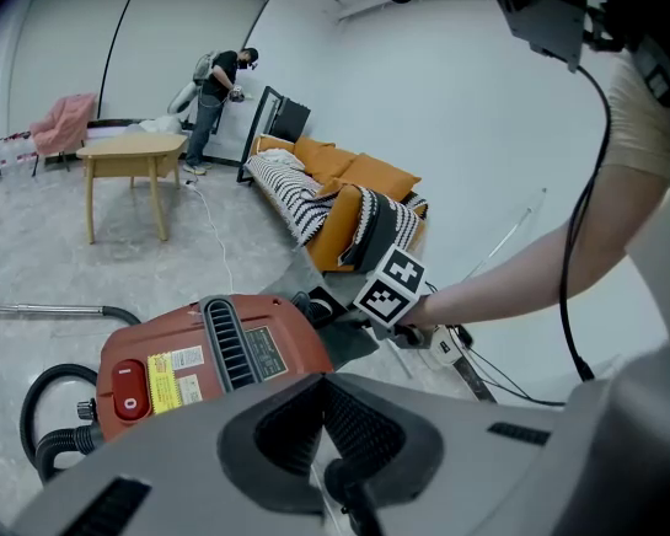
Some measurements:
1. I want to know how far pixel x=486, y=291 is from the camera.
8.5in
2. What's the camera depth reading for pixel x=444, y=257?
42.7in
3. Between pixel x=268, y=119 and pixel x=437, y=350, which is nearer the lens?
pixel x=437, y=350
4. Need depth of pixel x=341, y=226 from the camera.
30.0in
5. How far do you reckon pixel x=486, y=291 is from pixel x=268, y=119?
98.6in
6. Compute the depth of pixel x=481, y=350 in camera coordinates.
35.6in
